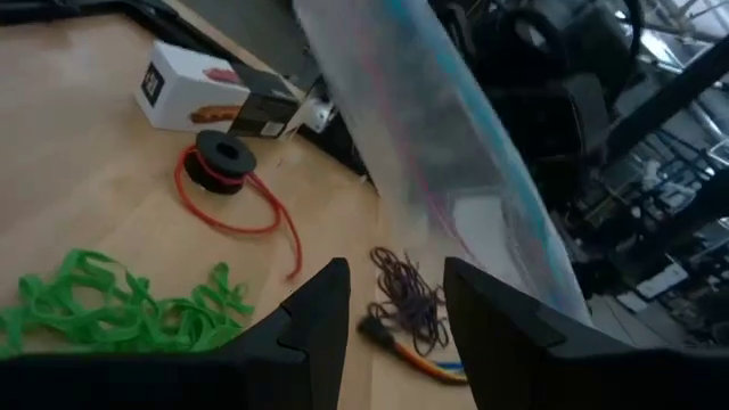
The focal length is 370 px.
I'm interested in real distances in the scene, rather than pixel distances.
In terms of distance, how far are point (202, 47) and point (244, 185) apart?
0.284m

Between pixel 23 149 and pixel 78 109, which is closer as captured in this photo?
pixel 23 149

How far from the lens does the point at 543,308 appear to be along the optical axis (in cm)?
7.4

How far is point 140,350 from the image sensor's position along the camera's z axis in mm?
234

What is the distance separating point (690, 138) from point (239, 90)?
4.568 m

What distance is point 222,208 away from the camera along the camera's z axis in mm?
380

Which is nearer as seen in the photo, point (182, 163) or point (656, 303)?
point (182, 163)

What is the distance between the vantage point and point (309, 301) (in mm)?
76

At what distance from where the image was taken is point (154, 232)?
31.0 cm

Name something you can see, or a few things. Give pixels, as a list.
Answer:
- bag [444,149]

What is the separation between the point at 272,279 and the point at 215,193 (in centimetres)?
11.4

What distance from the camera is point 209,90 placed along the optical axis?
40.0 centimetres

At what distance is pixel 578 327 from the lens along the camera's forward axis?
0.215 feet

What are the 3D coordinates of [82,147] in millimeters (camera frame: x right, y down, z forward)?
(-251, -54, 323)

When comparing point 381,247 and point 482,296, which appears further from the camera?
point 381,247

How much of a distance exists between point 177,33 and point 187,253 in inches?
15.56

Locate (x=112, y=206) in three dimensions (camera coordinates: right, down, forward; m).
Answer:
(-0.210, -0.001, 0.301)

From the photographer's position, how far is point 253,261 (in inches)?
14.07
